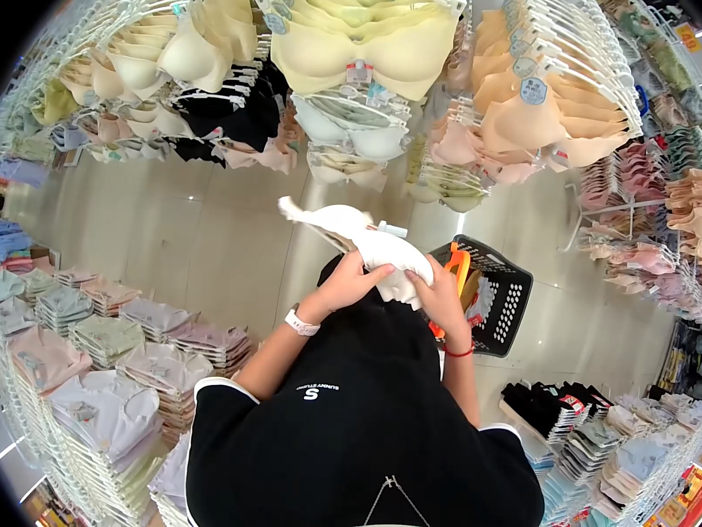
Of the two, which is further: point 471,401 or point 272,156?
point 272,156

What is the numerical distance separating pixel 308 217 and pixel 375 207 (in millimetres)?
1010

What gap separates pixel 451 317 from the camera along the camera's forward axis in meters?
0.370

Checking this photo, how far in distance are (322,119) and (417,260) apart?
47.4 centimetres

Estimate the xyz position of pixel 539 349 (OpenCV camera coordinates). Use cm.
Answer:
(125.6, 55.8, 143.1)

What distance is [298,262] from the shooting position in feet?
4.756

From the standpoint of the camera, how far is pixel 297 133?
0.997 m

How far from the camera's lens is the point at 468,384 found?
371 mm

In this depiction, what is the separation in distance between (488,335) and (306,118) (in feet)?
3.777

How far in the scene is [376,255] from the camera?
0.373m

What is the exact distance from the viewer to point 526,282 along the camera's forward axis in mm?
984

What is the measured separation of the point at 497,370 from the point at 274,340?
161.0 centimetres

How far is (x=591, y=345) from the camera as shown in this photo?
141.4cm

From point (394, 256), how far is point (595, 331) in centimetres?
219.8

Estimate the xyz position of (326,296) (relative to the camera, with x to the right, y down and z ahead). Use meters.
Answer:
(-0.033, 0.044, 0.367)

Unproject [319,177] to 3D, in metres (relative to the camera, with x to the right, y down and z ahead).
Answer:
(-0.126, -0.340, 1.034)

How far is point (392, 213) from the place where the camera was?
1.503 meters

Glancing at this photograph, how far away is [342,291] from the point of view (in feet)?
1.179

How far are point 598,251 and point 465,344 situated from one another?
123.0cm
